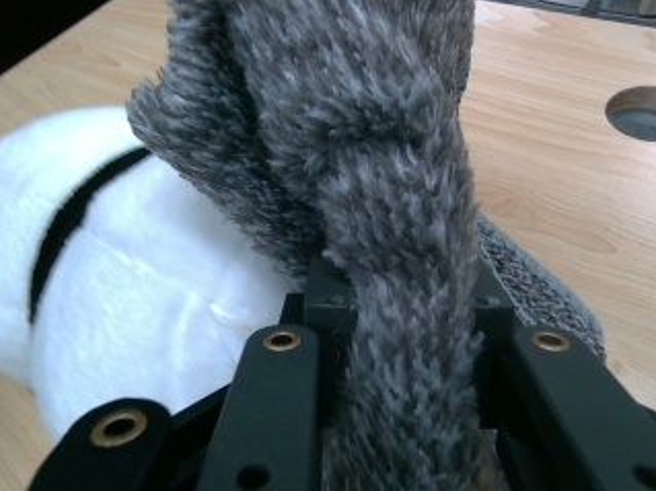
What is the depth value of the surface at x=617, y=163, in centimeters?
24.3 cm
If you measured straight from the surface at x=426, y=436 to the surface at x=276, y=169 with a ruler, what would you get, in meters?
0.056 m
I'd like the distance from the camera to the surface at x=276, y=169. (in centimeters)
8.9 cm
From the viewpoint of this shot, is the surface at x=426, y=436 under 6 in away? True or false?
True
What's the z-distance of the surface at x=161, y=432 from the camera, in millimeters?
59 mm
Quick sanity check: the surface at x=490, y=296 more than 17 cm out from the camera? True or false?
False
